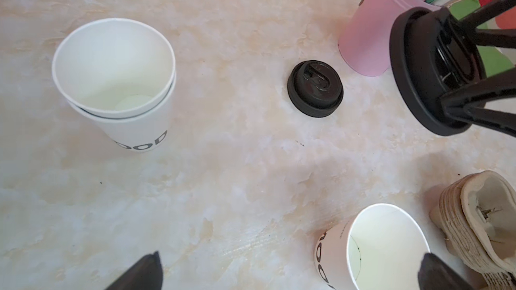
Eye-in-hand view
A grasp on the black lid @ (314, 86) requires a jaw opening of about 8.5 centimetres.
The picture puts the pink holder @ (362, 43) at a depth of 43.5 centimetres.
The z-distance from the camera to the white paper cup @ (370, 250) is 32.6 centimetres.
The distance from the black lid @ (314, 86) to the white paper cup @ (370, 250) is 21.7 centimetres.
